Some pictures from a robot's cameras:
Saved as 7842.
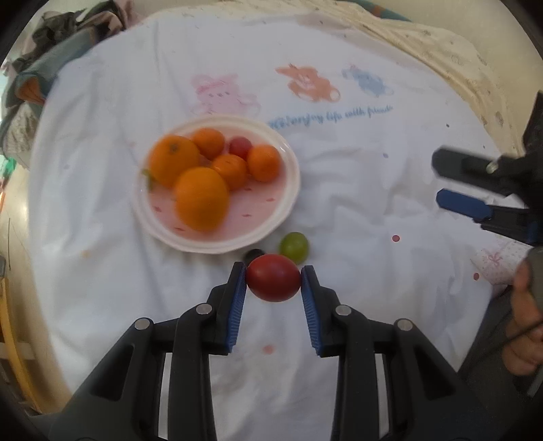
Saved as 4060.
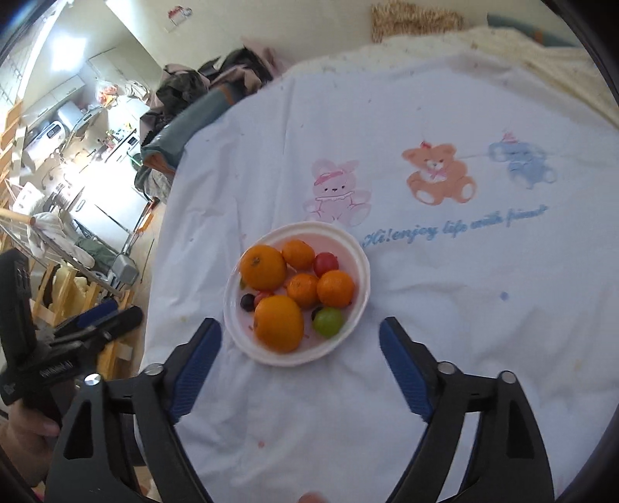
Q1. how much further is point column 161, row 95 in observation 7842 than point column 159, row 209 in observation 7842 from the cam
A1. 3.0 inches

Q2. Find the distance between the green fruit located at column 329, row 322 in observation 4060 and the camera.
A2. 9.5 inches

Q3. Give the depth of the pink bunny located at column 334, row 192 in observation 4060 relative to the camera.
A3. 14.7 inches

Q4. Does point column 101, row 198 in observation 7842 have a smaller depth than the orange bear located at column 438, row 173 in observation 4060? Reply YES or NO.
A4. YES

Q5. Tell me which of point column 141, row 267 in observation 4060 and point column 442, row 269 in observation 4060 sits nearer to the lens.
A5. Point column 442, row 269 in observation 4060

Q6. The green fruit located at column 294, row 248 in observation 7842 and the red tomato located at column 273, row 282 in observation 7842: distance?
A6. 3.7 inches

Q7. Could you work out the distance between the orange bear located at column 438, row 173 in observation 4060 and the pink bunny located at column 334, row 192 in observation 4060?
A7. 6.6 inches

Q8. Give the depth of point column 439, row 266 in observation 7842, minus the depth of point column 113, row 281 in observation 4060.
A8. -57.4 inches

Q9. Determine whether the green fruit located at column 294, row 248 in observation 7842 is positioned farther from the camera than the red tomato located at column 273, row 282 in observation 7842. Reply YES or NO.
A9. YES

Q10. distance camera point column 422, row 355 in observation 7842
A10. 1.8 inches

